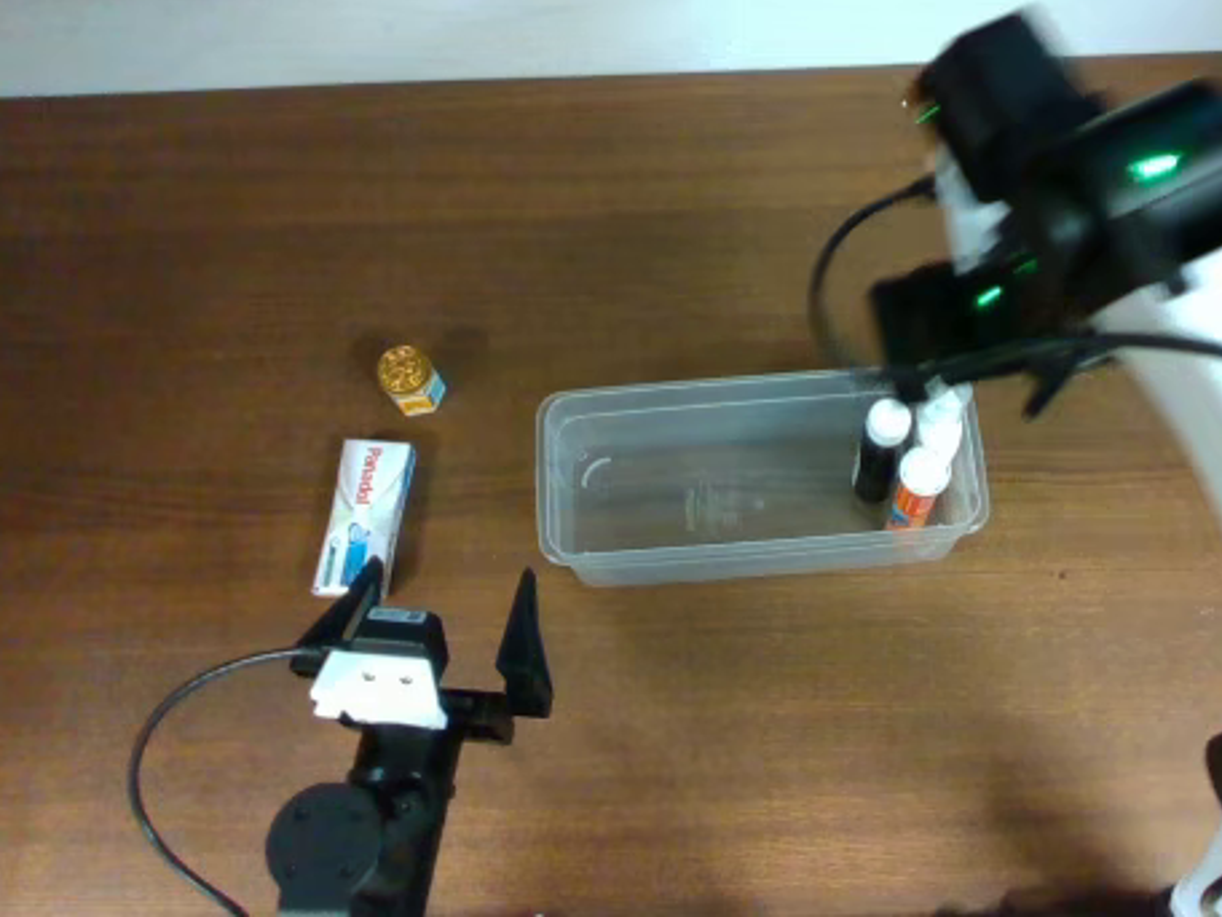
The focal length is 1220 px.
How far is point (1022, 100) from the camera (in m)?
0.497
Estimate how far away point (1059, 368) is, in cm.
61.2
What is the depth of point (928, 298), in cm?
60.9
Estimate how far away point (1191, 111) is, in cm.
43.8
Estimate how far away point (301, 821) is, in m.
0.597
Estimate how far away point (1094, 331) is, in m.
0.611
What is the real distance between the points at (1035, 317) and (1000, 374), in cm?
6.3
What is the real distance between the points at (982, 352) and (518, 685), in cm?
33.1
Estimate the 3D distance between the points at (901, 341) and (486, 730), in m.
0.332
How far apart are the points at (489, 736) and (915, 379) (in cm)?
33.1
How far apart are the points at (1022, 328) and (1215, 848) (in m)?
0.279
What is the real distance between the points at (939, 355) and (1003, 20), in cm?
16.6
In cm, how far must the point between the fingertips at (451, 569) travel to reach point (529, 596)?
5.4
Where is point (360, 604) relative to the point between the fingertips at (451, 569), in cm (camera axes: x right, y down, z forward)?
-5.7, 2.2, -0.1
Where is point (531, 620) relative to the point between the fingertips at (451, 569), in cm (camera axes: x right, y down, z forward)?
5.2, 3.0, -1.1
